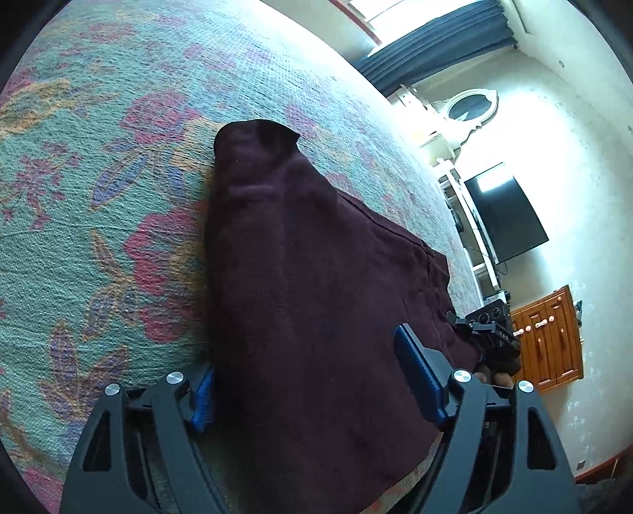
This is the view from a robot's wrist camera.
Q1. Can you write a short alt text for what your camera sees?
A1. A gripper reaches toward a folded dark garment on a floral bedspread, with a TV and a wooden cabinet in the background.

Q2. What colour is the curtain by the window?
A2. The curtain is dark blue.

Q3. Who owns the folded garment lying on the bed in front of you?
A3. I can't tell from the photo who owns it.

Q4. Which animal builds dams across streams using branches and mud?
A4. Beavers build dams across streams using branches and mud.

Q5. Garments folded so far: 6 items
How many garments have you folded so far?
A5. 6 items.

Q6. Tell me if the dark maroon pants @ (309, 301) is nearer to the camera than 0.3 m. Write 1 for yes and 0 for no.
A6. 1

Q7. Report the depth value at the spot at (237, 415). [metres] No need to be exact. Just the number.
A7. 0.09

